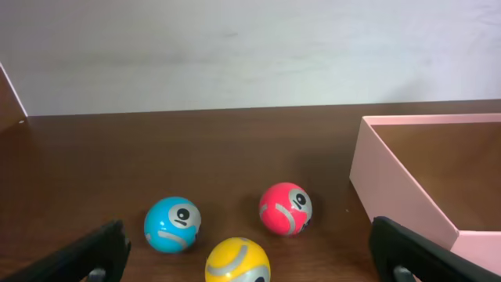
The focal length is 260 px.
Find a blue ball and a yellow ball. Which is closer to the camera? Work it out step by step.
Blue ball: at (173, 220), depth ~ 25.1 cm
Yellow ball: at (237, 263), depth ~ 20.8 cm
Comparison: 20.8 < 25.1
Closer: yellow ball
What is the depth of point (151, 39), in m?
0.542
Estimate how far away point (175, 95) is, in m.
0.607
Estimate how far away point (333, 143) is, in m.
0.471
